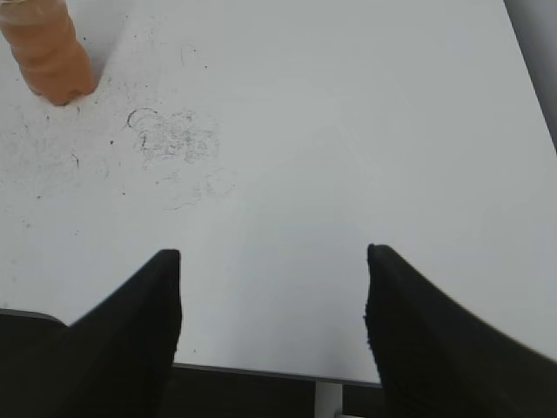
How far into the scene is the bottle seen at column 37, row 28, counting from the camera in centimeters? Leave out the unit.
33
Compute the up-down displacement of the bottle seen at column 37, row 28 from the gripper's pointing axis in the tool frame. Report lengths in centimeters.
up 5
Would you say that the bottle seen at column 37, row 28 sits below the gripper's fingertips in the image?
no
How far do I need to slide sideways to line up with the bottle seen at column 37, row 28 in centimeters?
left 18
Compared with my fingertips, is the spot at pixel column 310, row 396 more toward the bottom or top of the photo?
bottom
